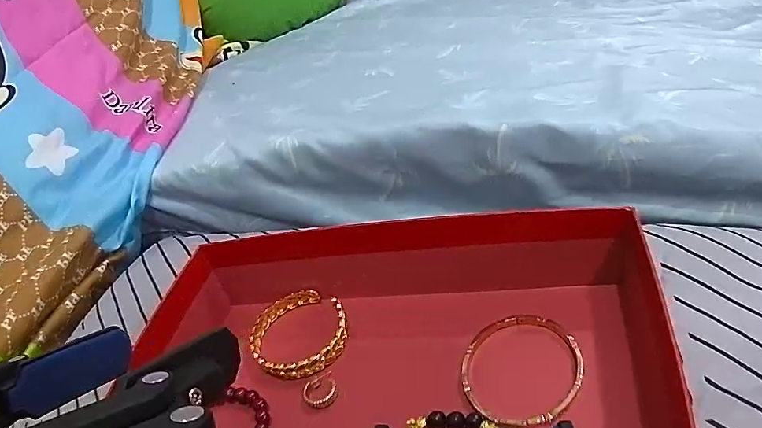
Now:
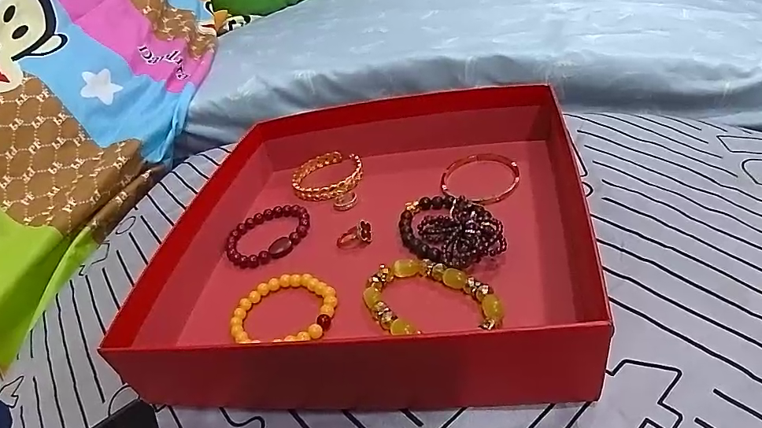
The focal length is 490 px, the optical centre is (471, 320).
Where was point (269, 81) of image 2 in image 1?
[240, 150]
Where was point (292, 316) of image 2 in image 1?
out of view
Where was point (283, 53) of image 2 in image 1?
[266, 103]
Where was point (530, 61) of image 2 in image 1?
[588, 135]
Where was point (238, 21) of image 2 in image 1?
[234, 49]
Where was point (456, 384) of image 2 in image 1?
out of view
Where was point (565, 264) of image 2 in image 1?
out of view
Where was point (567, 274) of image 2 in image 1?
out of view
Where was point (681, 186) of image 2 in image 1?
out of view
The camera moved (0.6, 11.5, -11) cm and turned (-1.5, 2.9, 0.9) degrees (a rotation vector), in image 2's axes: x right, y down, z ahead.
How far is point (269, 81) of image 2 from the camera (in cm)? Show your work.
In image 1: (240, 150)
Lens distortion: too large to triangulate
Depth ≈ 47.3 cm
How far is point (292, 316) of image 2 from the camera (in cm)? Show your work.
In image 1: out of view, so can't triangulate
Depth ≈ 26.0 cm
